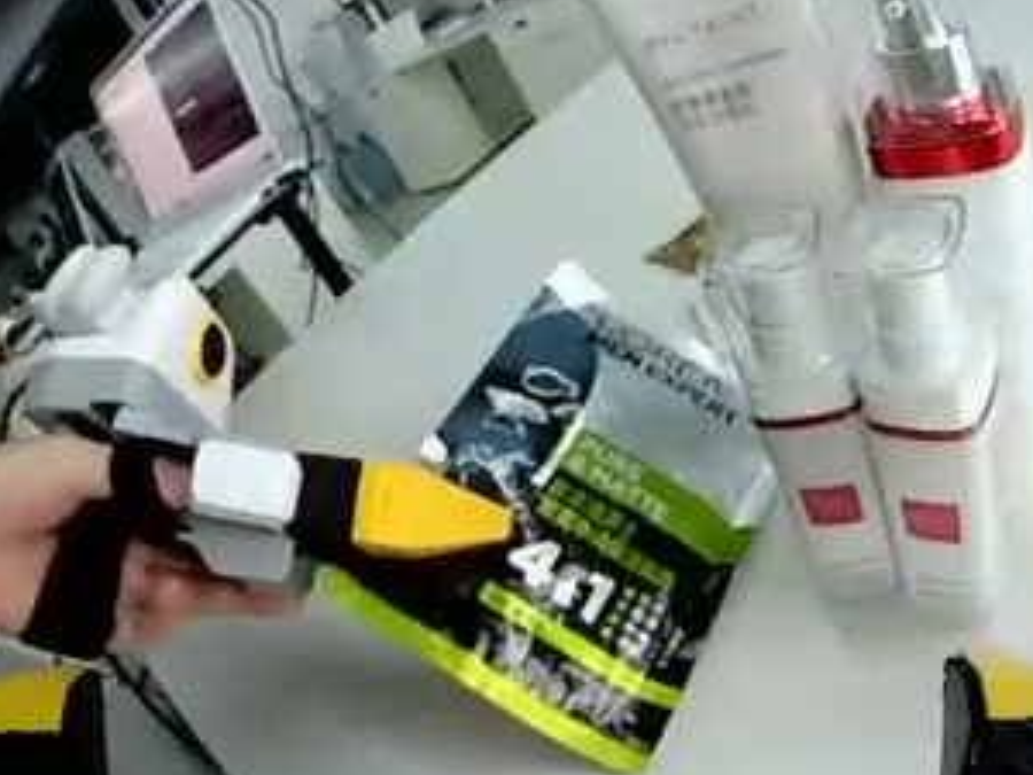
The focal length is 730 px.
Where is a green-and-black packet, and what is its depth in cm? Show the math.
Position in the image: (583, 525)
Endpoints: (438, 424), (719, 612)
Size in the image = √((719 − 438)² + (612 − 424)²) = 338 px
True size ≈ 11.3 cm
Distance from the camera = focal length × true size / size in the image = 730 × 11.3 / 338 = 24.4 cm
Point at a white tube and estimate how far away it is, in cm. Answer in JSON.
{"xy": [721, 43], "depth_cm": 16.2}
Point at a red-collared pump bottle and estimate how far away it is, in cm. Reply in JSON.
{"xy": [945, 132], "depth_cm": 13.2}
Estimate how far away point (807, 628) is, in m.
0.20
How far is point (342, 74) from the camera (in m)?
3.68
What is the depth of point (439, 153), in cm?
373.1
